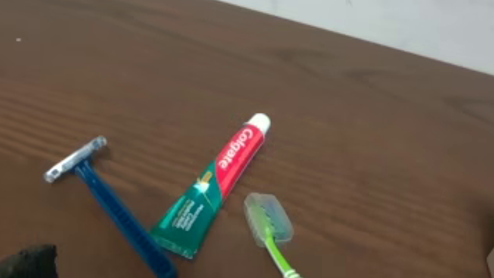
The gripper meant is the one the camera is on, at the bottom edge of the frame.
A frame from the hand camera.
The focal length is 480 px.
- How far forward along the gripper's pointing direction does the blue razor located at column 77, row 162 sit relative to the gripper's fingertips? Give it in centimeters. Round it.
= 20
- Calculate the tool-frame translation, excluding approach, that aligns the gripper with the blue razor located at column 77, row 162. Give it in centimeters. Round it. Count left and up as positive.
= [14, -11]
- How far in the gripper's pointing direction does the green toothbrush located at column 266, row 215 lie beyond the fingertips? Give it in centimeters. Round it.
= 18
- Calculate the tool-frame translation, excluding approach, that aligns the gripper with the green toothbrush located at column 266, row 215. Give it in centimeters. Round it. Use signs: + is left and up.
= [1, -14]
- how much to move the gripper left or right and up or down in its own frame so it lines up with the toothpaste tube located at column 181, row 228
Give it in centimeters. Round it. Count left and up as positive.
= [6, -13]
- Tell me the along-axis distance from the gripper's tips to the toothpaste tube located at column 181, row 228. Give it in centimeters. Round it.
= 16
